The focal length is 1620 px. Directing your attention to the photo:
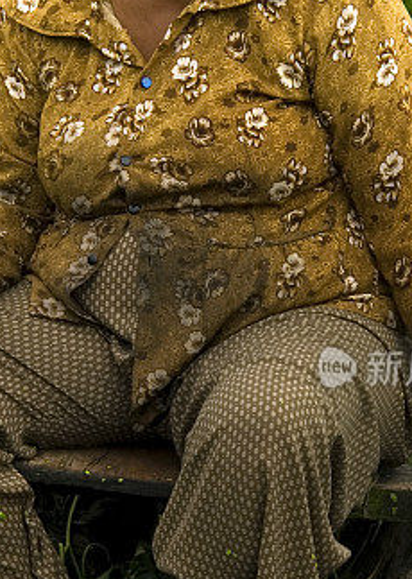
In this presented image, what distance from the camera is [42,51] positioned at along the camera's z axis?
2478 mm

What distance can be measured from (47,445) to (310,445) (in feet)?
1.73

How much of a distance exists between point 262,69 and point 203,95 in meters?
0.09

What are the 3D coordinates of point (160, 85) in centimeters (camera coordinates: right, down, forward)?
(-7, -30, 237)

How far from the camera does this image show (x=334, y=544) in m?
2.16

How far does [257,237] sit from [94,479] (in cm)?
43

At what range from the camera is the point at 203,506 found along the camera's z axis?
212 cm

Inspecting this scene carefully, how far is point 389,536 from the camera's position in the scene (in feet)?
8.65

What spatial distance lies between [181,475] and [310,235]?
0.43 meters

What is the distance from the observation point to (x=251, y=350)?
225cm

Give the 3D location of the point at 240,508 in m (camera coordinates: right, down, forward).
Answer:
(0.05, 0.28, 2.09)

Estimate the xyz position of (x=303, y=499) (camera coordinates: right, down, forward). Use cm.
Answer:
(13, 27, 209)

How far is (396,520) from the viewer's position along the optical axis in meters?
2.51

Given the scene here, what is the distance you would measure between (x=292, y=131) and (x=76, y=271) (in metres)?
0.39

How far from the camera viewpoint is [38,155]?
249 cm

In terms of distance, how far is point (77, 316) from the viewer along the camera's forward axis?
246cm

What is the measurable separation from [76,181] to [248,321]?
0.33 m

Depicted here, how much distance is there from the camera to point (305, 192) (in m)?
2.38
